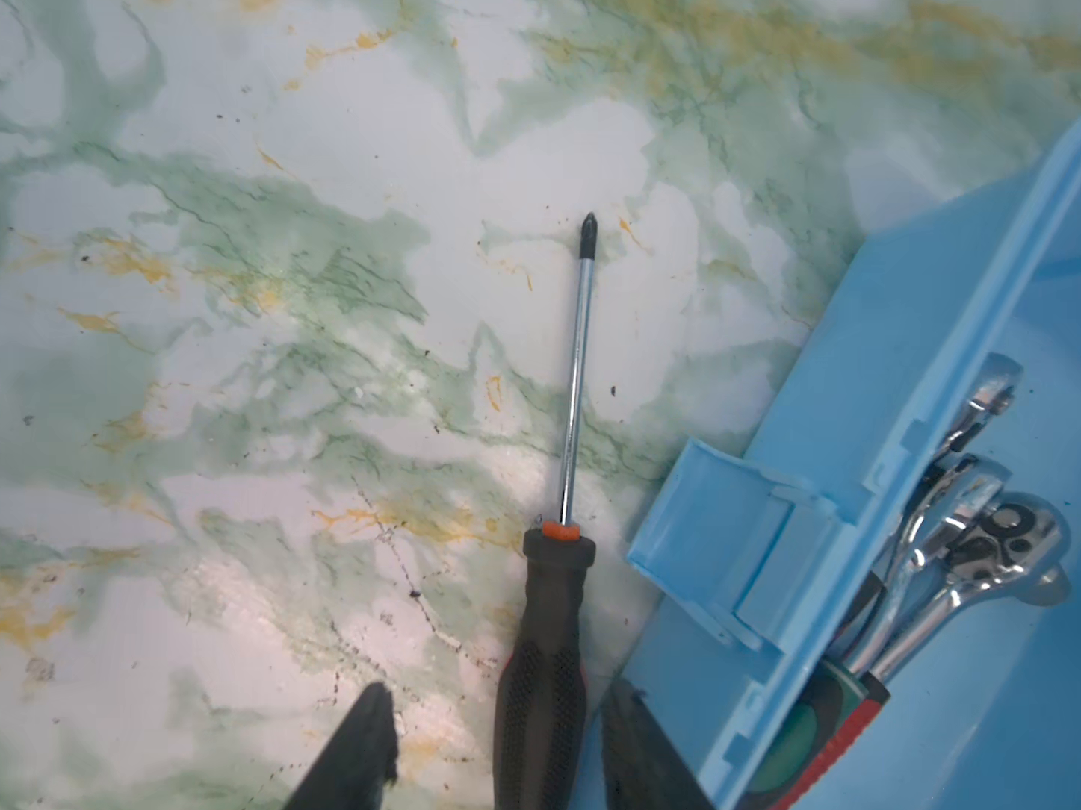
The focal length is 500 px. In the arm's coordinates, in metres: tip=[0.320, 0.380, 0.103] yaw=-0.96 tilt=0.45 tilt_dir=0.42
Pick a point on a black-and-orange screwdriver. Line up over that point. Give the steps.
Black-and-orange screwdriver: at (545, 687)
Spot straight below the gripper: (467, 564)
Error right in the image ≈ 0.022 m
Error up in the image ≈ -0.029 m
Image right, in the arm's axes = (cos(yaw), sin(yaw)) = (cos(-0.96), sin(-0.96)) = (0.574, -0.819)
Image up, in the arm's axes = (-sin(yaw), cos(yaw)) = (0.819, 0.574)
Move = error right × image right + error up × image up = 0.022 × (0.574, -0.819) + (-0.029) × (0.819, 0.574) = (-0.011, -0.035) m
Target = tip + move = (0.320, 0.380) + (-0.011, -0.035) = (0.309, 0.345) m
Length of the move = √((-0.011)² + (-0.035)²) = 0.037 m
Already lined up (within 0.02 m)? 0.037 ≥ 0.02, so no
